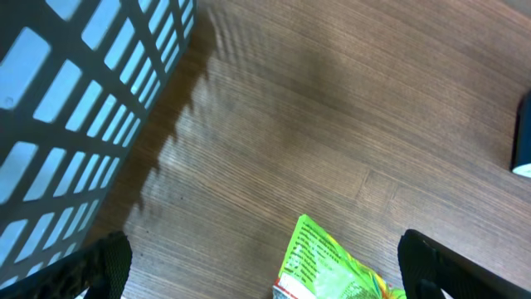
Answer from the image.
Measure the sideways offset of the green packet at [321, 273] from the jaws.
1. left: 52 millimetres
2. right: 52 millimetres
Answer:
2
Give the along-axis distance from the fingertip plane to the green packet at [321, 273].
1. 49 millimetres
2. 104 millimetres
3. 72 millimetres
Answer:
2
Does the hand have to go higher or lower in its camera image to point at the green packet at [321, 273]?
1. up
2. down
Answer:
2
